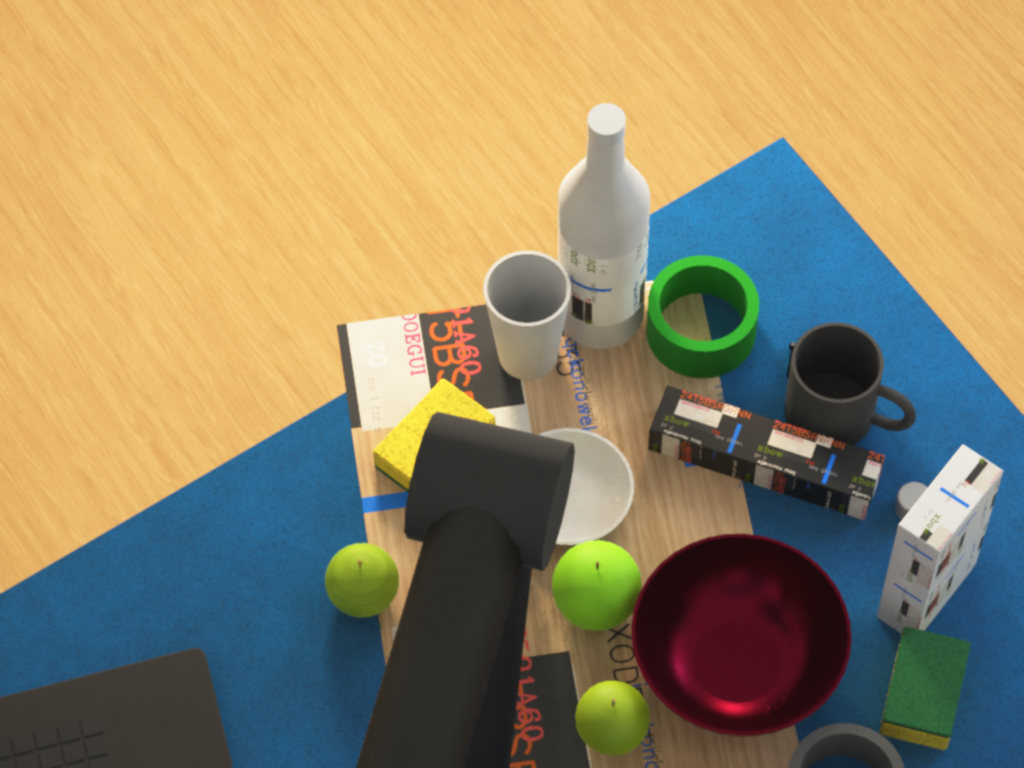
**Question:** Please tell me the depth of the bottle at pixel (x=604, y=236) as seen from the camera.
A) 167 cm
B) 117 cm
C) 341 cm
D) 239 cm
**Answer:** D) 239 cm

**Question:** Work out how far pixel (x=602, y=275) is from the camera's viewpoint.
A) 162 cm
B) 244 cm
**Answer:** B) 244 cm

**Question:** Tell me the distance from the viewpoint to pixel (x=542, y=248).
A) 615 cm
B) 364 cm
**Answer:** B) 364 cm

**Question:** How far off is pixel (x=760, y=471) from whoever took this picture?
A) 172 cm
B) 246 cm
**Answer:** B) 246 cm

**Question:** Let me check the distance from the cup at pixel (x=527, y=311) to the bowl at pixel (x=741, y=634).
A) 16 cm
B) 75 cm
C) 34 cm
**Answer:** C) 34 cm

